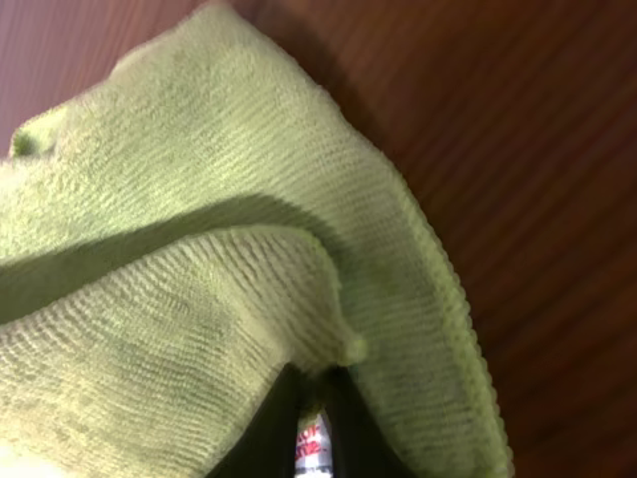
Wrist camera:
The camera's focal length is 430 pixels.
(1) The surface at x=154, y=29 is how far from the camera?
[A] 153 millimetres
[B] 106 millimetres
Solution: [A]
(2) How far does the surface at x=48, y=420 lie from the point of view of this shot?
[A] 129 millimetres
[B] 206 millimetres
[C] 50 millimetres
[D] 80 millimetres
Solution: [A]
(3) Guess how far the surface at x=231, y=434 is from the lens.
[A] 261 millimetres
[B] 118 millimetres
[C] 79 millimetres
[D] 175 millimetres
Solution: [B]
(4) What's the distance from my viewpoint to the surface at x=74, y=363?
[A] 178 millimetres
[B] 124 millimetres
Solution: [B]
(5) distance camera the surface at x=48, y=413
[A] 79 millimetres
[B] 30 millimetres
[C] 128 millimetres
[D] 49 millimetres
Solution: [C]
(6) Which is closer to where the photo was taken from, the surface at x=348, y=161 or the surface at x=136, y=219?
[A] the surface at x=136, y=219
[B] the surface at x=348, y=161
Solution: [B]
